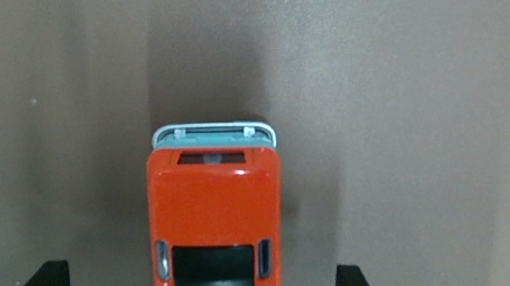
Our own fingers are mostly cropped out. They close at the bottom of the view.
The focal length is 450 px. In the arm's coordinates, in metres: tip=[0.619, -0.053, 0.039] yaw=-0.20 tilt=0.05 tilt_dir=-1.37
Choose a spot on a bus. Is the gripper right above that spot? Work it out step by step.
Bus: pixel (214, 273)
Going straight down, the gripper lands at: (206, 276)
Offset right in the image ≈ 0.003 m
Offset up in the image ≈ 0.007 m
Image right, in the arm's axes = (cos(yaw), sin(yaw)) = (cos(-0.20), sin(-0.20)) = (0.980, -0.199)
Image up, in the arm's axes = (-sin(yaw), cos(yaw)) = (0.199, 0.980)
Move = offset right · image right + offset up · image up = 0.003 · (0.980, -0.199) + 0.007 · (0.199, 0.980) = (0.004, 0.006) m
New position = tip + move = (0.619, -0.053) + (0.004, 0.006) = (0.623, -0.047) m
Length of the move = √(0.004² + 0.006²) = 0.007 m
Lined up (within 0.02 m)? 0.007 < 0.02, so yes
